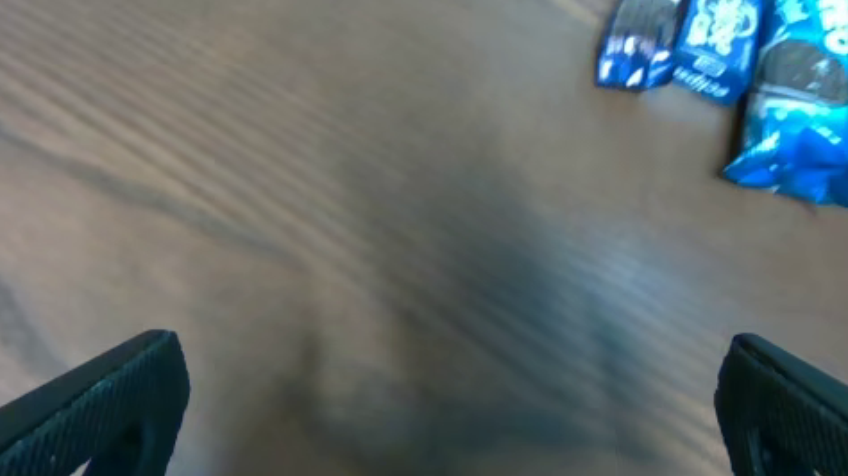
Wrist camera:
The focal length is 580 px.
Distance-wise, which is closer to the fingertips: the Oreo packet located at (795, 160) or the blue Eclipse gum pack located at (716, 47)?
Oreo packet
